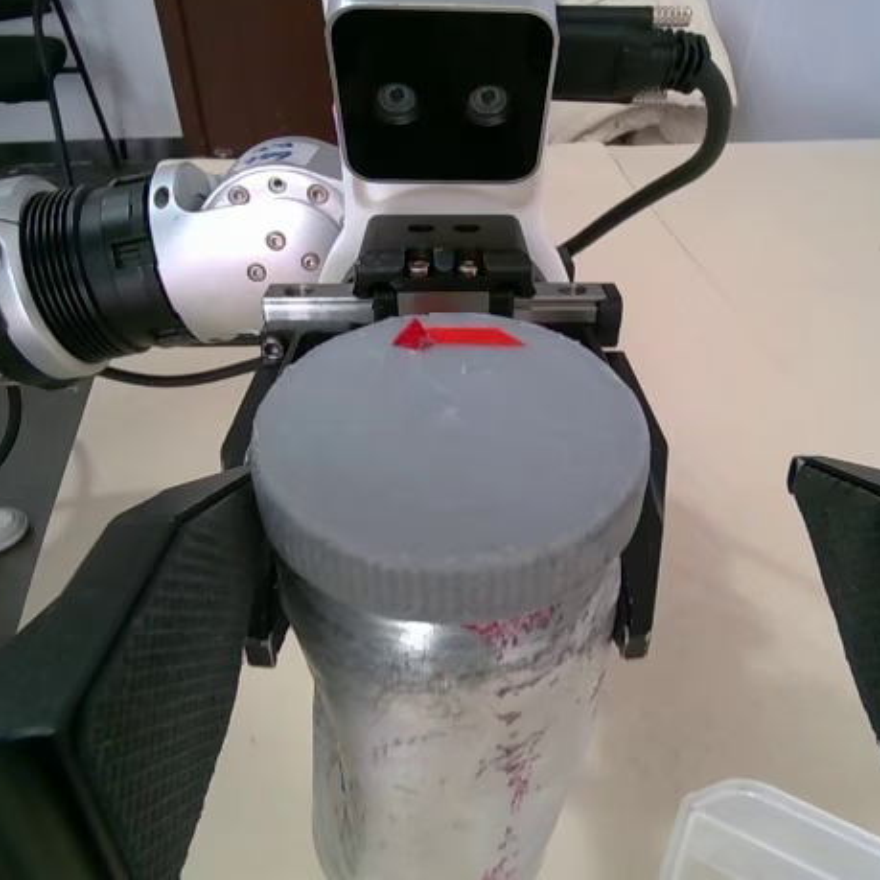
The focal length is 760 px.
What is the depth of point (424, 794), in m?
0.096
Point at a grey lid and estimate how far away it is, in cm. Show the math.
Position in the image: (441, 482)
Endpoints: (252, 468), (647, 468)
Span in pixels = 647 - 252 = 395 px
Real span ≈ 4.5 cm
Distance = focal length * real span / span in pixels = 760 * 4.5 / 395 = 8.7 cm
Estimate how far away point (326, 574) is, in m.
0.078
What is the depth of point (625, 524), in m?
0.083
